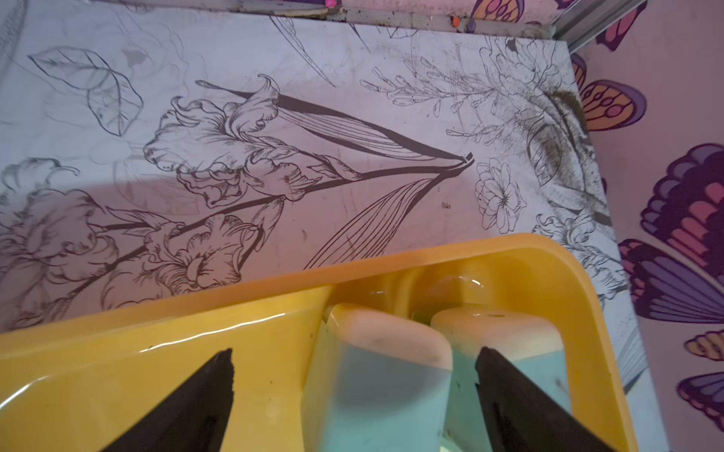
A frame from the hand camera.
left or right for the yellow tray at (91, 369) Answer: That's left.
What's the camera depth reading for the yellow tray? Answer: The camera is 14.1 cm from the yellow tray.
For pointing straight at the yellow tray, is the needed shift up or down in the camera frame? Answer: Move down in the image.
